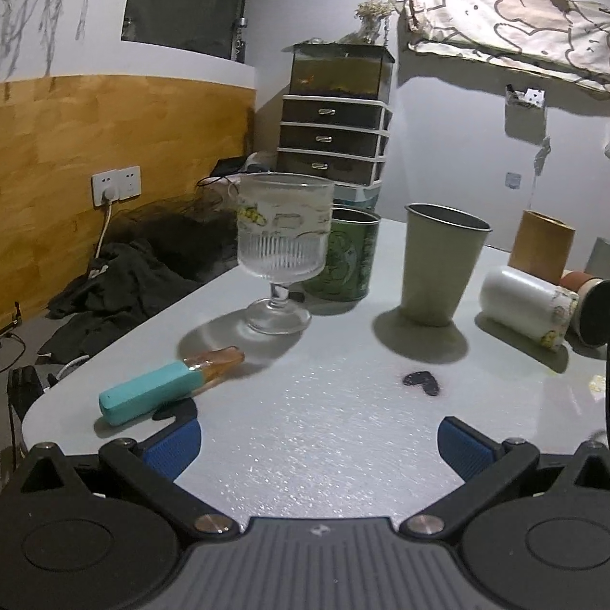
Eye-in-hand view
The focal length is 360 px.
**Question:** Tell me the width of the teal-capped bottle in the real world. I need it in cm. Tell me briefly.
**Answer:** I'd estimate 2.4 cm.

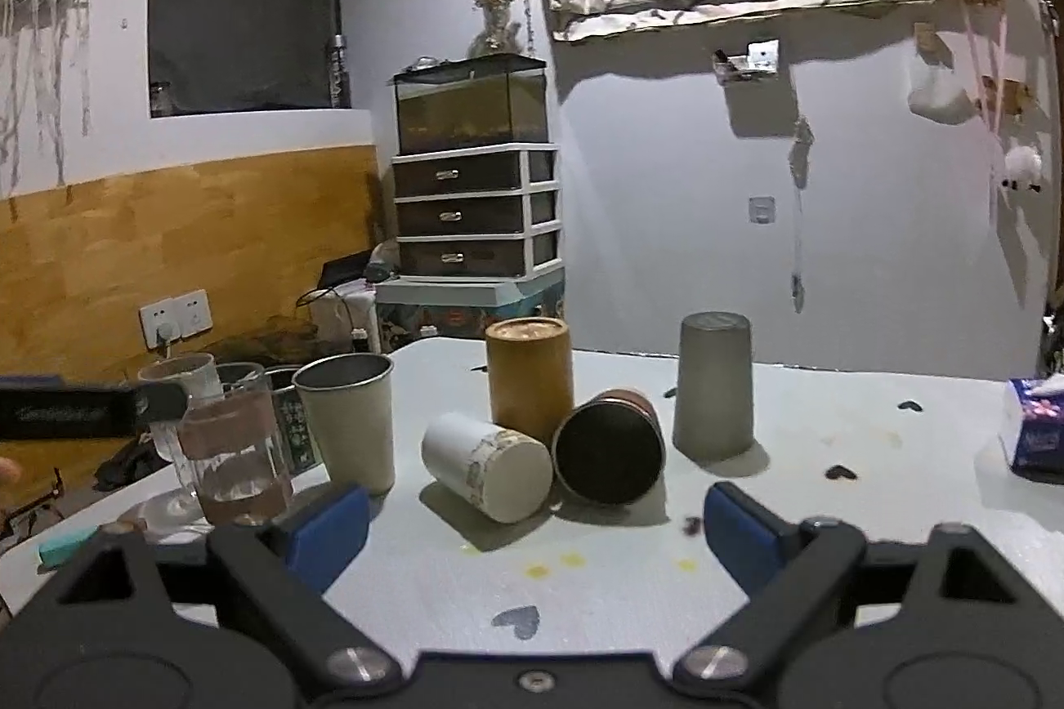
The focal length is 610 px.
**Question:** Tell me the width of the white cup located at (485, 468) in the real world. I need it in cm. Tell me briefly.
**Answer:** I'd estimate 6.0 cm.

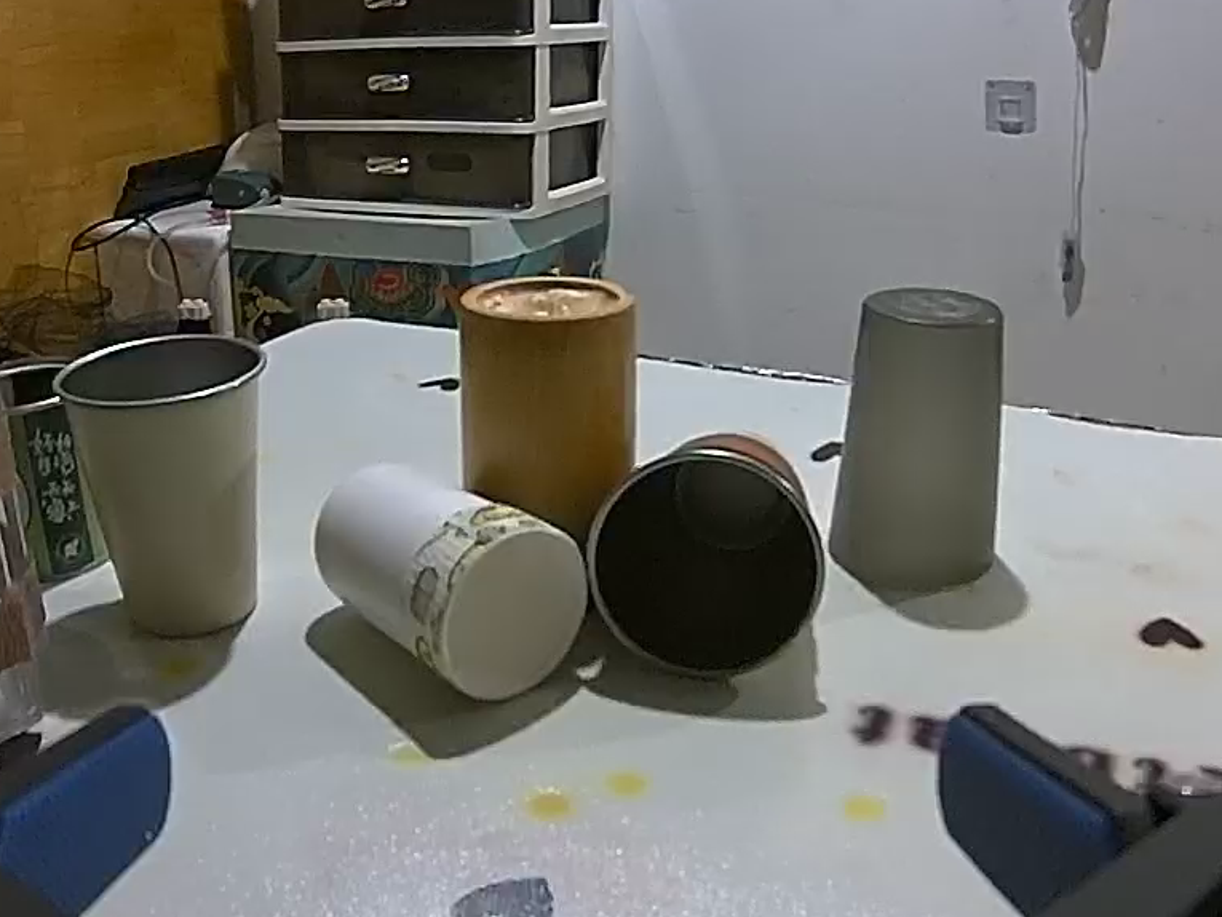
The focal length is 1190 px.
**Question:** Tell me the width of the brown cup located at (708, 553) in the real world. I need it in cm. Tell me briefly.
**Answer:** I'd estimate 8.6 cm.

